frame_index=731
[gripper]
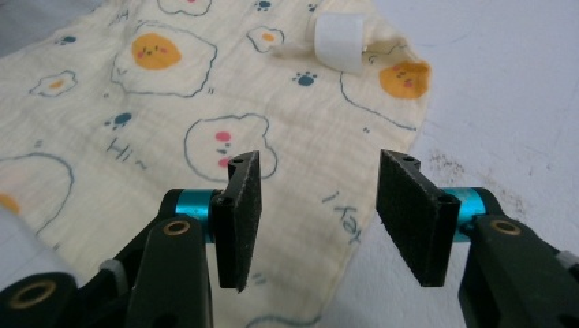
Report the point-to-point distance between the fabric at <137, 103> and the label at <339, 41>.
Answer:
Looks like 5.5 inches.
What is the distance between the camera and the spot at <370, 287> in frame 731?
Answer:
The spot at <370, 287> in frame 731 sits about 4.9 inches away.
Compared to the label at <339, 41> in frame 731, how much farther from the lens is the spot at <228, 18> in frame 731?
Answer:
The spot at <228, 18> in frame 731 sits 1.9 inches further back.
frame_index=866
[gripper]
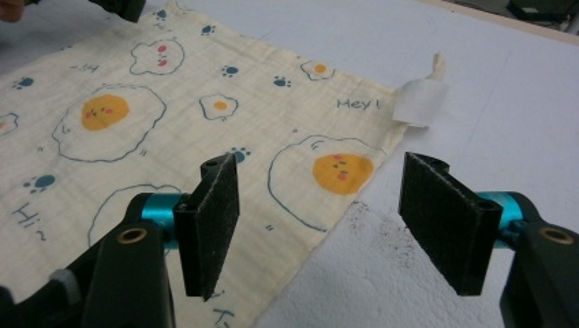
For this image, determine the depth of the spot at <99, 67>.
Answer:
10.4 inches or so.
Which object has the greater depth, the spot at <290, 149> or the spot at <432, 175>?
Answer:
The spot at <290, 149> is further away.
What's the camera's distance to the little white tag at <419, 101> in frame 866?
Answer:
8.4 inches, roughly.
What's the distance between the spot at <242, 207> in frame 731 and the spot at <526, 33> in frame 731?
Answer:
Somewhere around 9.9 inches.
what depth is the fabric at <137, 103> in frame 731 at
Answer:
Estimated at 7.7 inches.
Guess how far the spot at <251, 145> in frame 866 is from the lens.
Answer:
Somewhere near 8.1 inches.
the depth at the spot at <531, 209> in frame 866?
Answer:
About 2.9 inches from the camera.
